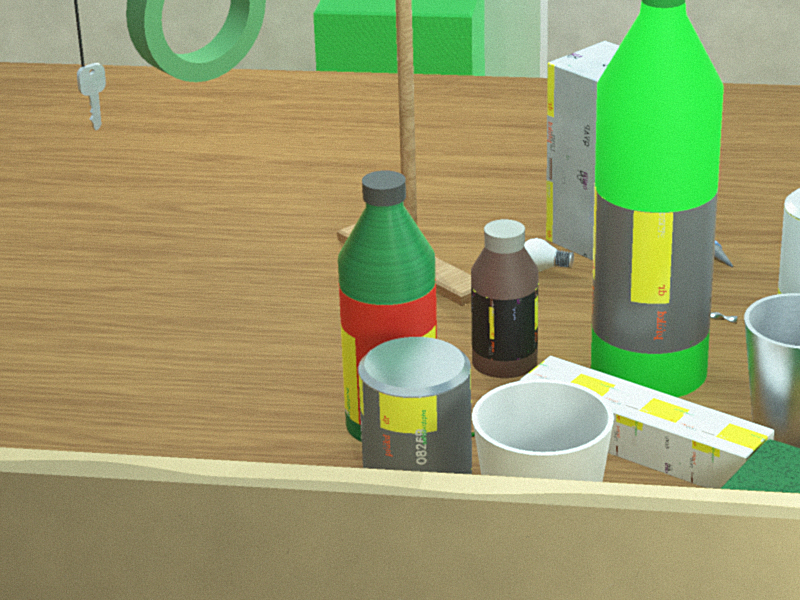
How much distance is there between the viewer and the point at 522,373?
1.464m

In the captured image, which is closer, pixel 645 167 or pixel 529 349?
pixel 645 167

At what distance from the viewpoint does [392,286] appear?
1320mm

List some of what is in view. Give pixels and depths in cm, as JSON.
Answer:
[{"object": "bulb", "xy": [548, 255], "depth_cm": 159.4}, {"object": "box", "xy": [665, 427], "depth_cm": 133.0}]

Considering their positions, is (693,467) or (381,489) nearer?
(381,489)

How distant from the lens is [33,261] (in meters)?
1.653

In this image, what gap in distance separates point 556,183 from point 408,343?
1.235 feet

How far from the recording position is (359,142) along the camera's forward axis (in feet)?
6.072

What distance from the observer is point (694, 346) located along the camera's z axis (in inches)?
55.86

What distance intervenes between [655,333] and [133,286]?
1.502 ft

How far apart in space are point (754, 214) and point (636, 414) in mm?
407

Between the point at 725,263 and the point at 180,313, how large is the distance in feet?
1.477

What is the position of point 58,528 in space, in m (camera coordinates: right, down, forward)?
(-0.162, 0.108, 0.915)

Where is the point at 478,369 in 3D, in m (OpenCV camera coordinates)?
(0.060, 0.053, 1.472)

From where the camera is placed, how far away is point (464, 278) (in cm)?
157.9

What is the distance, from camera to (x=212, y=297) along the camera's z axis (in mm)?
1588

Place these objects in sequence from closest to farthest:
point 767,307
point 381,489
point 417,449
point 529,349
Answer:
point 381,489 < point 417,449 < point 767,307 < point 529,349

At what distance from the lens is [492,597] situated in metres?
0.897
